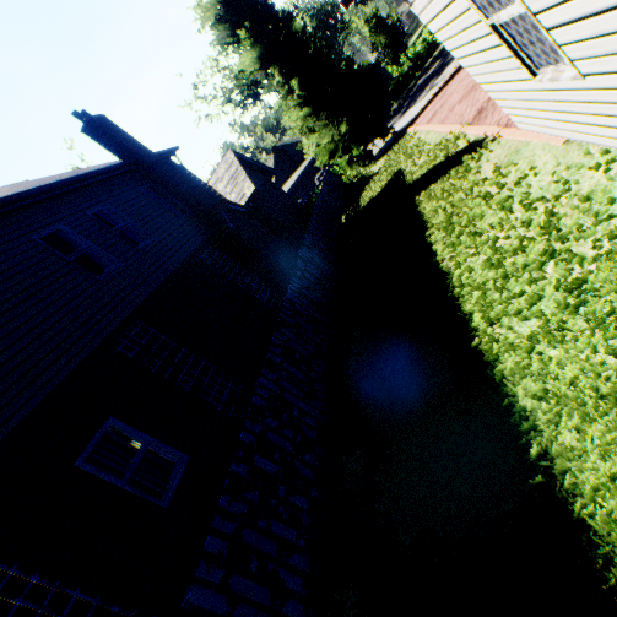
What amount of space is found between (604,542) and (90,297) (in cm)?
938

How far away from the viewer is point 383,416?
436 cm

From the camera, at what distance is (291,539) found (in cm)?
394

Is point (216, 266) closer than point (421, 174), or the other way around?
point (421, 174)

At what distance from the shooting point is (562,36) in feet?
9.86

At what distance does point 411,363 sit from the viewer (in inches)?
178

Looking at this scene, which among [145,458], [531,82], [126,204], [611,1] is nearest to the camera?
[611,1]

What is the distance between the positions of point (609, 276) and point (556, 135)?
3.03 meters

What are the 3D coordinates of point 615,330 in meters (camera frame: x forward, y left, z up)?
(2.60, -2.16, -0.15)

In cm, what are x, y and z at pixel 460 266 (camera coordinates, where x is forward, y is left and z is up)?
(486, -195, 53)

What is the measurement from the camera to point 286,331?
6722 millimetres

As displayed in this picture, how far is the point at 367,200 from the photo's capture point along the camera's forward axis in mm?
13815

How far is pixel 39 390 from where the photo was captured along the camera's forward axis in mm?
6752

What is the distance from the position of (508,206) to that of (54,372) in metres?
7.64

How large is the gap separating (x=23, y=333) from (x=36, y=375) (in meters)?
0.94

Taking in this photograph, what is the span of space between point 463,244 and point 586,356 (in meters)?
2.62

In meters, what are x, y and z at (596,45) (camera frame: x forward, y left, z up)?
(2.74, -2.11, 1.92)

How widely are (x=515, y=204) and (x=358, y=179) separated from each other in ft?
51.2

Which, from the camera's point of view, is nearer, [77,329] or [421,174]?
[77,329]

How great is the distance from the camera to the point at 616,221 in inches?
130

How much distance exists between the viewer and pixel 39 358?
715cm

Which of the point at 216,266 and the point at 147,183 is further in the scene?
the point at 147,183

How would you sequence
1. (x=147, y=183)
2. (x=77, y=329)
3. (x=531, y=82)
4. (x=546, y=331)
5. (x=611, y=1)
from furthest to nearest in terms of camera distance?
1. (x=147, y=183)
2. (x=77, y=329)
3. (x=531, y=82)
4. (x=546, y=331)
5. (x=611, y=1)
